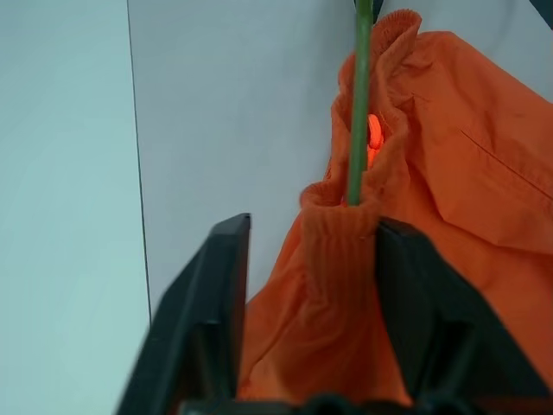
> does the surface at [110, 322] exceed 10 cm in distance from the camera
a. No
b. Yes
b
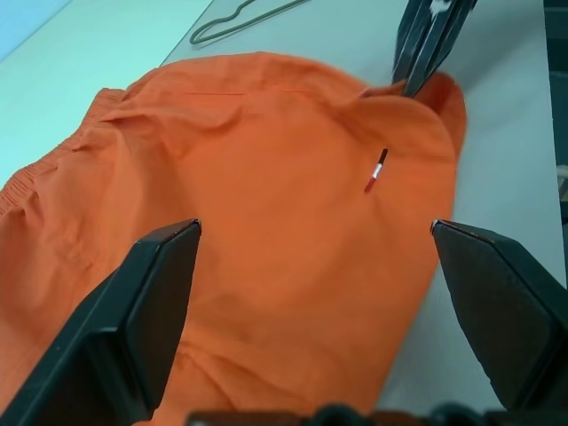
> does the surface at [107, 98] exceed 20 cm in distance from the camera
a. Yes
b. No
a
